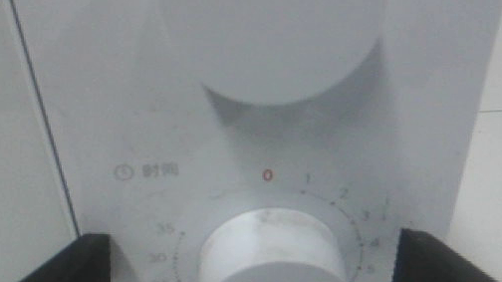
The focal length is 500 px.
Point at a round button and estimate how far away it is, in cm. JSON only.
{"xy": [274, 3], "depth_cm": 7.8}
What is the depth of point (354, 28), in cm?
8.1
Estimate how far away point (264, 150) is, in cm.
11.2
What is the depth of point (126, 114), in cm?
10.5
